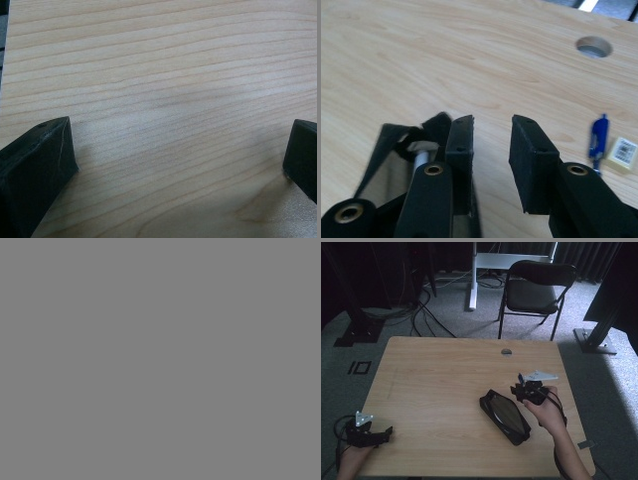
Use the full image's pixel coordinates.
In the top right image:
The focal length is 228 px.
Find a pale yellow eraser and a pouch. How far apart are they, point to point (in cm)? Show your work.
Pale yellow eraser: at (625, 154), depth ≈ 21.9 cm
Pouch: at (400, 156), depth ≈ 23.4 cm
Gap in the image plane ≈ 22.2 cm
Depth gap = 23.4 − 21.9 = 1.5 cm
Total distance = √(gap in the image plane² + depth gap²) = √(22.2² + 1.5²) = 22.3 cm
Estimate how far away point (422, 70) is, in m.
0.325
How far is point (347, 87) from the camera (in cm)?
31.7
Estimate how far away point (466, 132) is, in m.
0.089
